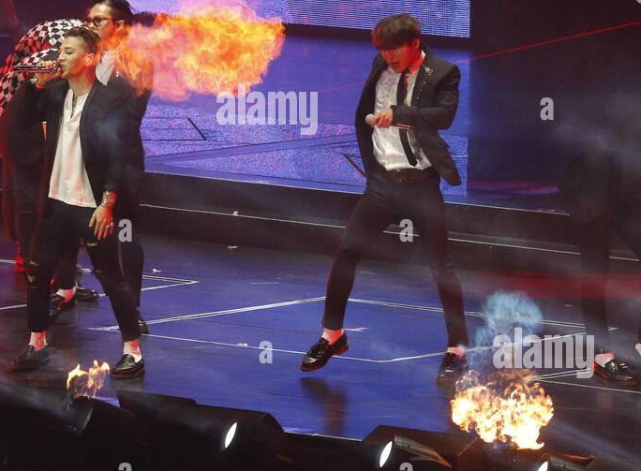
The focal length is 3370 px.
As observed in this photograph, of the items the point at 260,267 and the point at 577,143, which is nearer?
the point at 260,267

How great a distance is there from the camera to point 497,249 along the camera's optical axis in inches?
849

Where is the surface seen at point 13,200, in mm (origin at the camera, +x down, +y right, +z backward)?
(-197, -1747, -19179)

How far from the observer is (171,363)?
16511mm

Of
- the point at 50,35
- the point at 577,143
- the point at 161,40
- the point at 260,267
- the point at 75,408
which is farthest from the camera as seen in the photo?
the point at 161,40

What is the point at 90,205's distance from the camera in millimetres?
15564

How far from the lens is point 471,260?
21.8m

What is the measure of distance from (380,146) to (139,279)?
1.72 metres

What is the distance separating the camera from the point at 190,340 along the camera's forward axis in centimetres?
1756

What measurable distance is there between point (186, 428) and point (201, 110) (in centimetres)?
1852

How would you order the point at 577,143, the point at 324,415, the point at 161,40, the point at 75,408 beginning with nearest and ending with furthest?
the point at 75,408 < the point at 324,415 < the point at 577,143 < the point at 161,40

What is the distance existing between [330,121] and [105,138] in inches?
527

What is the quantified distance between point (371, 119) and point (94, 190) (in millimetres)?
1407

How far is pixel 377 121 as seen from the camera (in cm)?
1593

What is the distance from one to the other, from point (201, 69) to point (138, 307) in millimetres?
15447

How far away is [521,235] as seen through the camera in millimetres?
21874

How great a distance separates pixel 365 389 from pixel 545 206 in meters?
6.58

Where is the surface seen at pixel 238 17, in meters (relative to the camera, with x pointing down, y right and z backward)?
(-2.08, -0.78, -32.04)

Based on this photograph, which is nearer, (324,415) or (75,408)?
(75,408)

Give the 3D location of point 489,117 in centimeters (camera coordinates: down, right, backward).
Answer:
(-99, 142, -2826)

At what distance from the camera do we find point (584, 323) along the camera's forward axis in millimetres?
17117

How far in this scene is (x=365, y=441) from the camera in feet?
40.2
